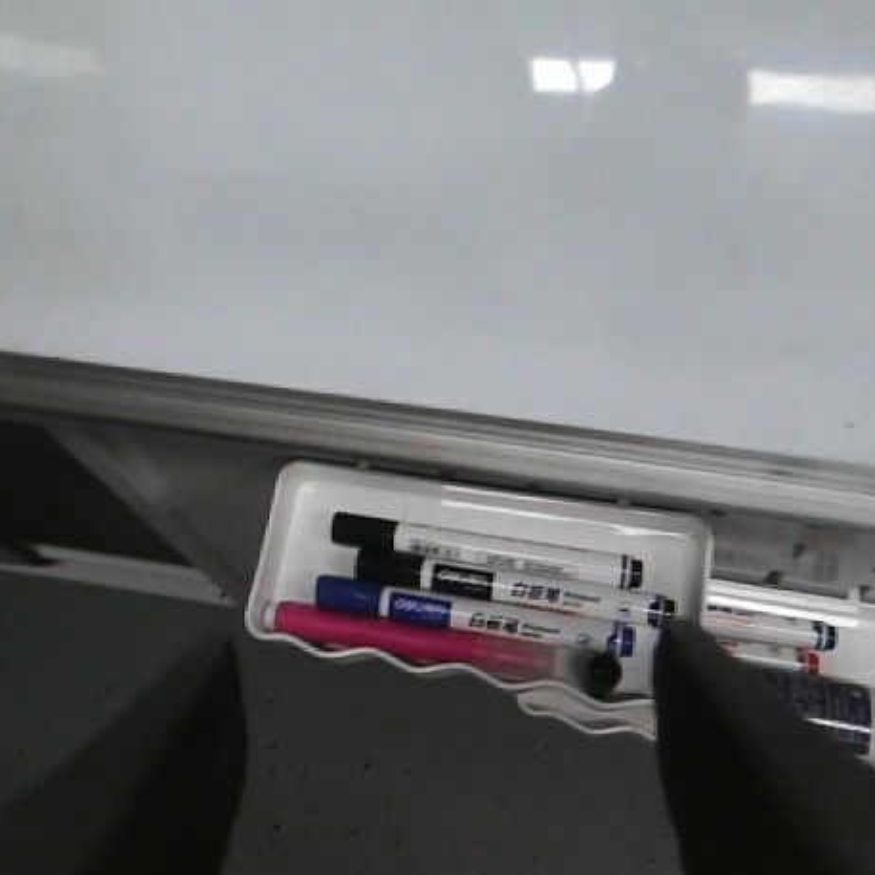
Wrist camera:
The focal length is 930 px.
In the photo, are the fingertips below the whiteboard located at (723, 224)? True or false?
True

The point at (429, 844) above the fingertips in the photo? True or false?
False

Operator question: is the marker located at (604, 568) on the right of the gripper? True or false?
True

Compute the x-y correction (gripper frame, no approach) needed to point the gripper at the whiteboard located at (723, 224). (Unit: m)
0.072 meters to the right and 0.038 meters up

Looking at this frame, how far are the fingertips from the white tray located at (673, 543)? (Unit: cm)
31.5 centimeters

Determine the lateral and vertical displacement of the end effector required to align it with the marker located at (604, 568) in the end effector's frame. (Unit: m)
0.072 meters to the right and 0.127 meters down

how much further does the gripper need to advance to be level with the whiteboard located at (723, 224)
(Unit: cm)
14.5 centimeters

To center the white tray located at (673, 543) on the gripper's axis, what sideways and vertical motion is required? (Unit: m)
0.103 meters to the right and 0.119 meters down

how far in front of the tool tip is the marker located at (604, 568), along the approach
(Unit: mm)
266 millimeters

